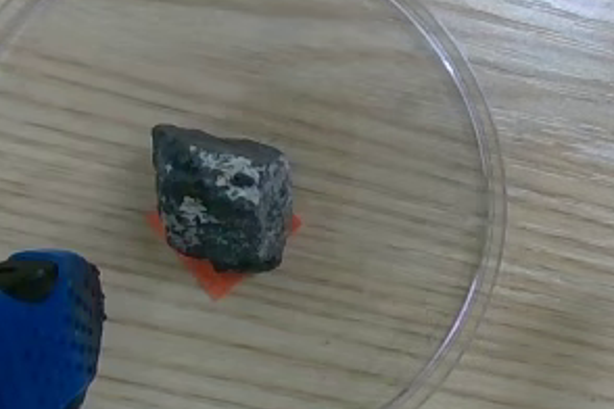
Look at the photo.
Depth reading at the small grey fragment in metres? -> The depth is 0.118 m.
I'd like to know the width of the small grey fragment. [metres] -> Something like 0.021 m.
